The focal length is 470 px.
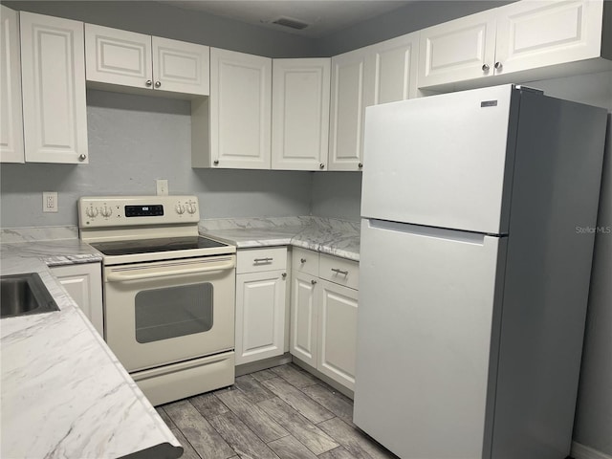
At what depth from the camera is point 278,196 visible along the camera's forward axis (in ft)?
11.9

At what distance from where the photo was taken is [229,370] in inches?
110

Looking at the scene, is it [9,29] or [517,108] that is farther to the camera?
[9,29]

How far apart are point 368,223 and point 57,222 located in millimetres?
1826

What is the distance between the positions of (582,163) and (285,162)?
5.91ft

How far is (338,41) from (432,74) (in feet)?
4.25

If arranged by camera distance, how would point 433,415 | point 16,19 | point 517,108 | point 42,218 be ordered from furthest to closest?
point 42,218 > point 16,19 > point 433,415 > point 517,108

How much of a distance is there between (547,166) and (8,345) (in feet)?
5.92

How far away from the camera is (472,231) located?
1.71 m

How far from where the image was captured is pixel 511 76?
2.15 m

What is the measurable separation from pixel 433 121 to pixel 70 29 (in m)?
1.88

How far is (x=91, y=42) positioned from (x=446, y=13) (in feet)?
6.53

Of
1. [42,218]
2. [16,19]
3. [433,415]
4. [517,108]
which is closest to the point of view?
[517,108]

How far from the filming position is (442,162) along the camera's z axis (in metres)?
1.79

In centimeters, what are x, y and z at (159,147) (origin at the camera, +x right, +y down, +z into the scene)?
(-95, -53, 305)

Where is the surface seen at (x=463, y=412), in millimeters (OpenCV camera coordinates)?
(598, 696, 1782)

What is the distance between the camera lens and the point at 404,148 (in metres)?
1.94

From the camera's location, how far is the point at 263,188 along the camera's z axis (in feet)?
11.6

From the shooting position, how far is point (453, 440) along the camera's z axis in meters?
1.83

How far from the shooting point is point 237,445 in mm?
2234

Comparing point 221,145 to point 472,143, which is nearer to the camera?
point 472,143

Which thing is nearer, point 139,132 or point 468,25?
point 468,25

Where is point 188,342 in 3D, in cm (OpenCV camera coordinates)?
(-66, 64, 263)
